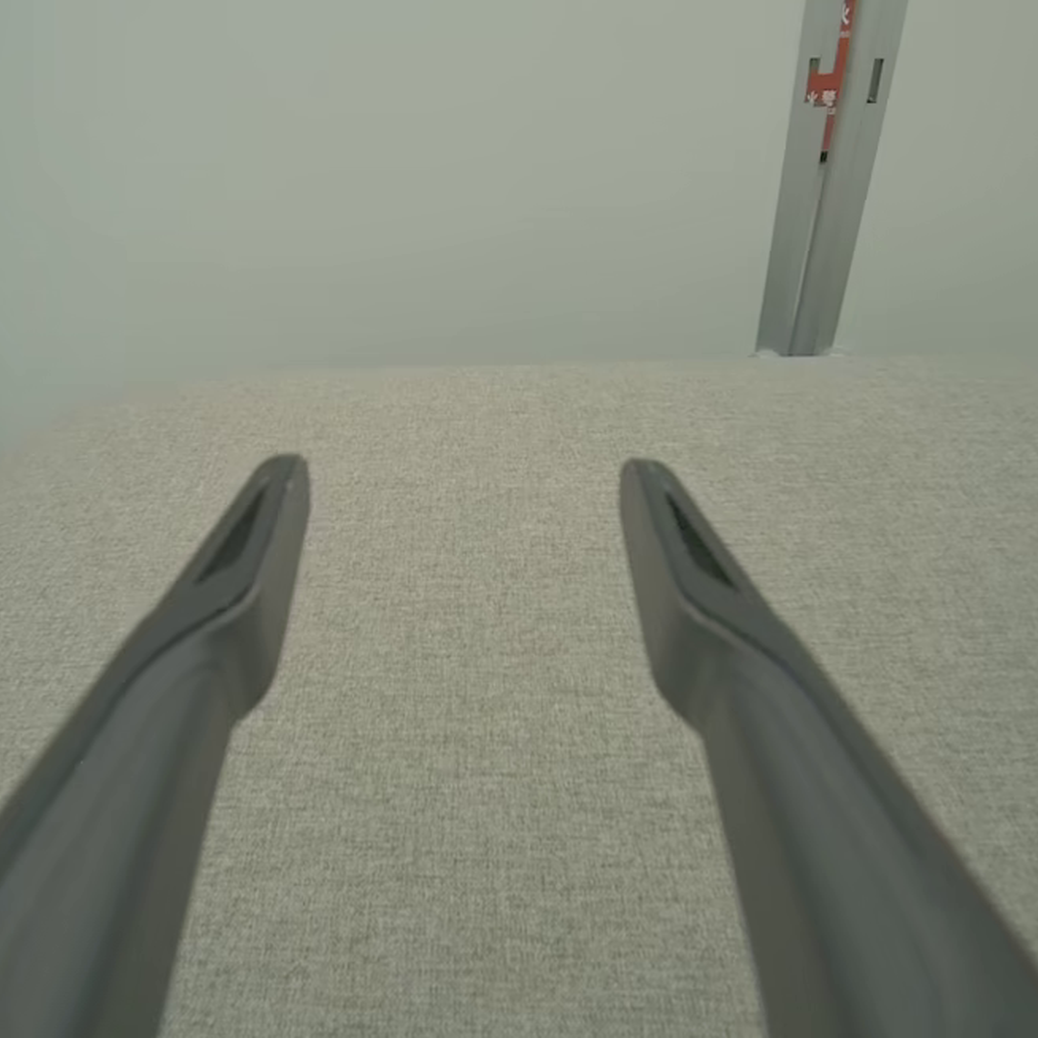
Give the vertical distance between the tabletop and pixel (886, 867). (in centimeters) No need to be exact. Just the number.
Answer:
14
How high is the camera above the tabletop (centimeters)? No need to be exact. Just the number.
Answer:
20
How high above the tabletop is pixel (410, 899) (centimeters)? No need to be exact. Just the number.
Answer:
0
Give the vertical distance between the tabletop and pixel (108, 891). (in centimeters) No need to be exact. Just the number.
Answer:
15
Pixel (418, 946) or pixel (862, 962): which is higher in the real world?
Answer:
pixel (862, 962)
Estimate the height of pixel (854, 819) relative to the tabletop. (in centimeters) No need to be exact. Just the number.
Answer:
14
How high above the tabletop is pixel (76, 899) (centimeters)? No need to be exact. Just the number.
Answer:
15
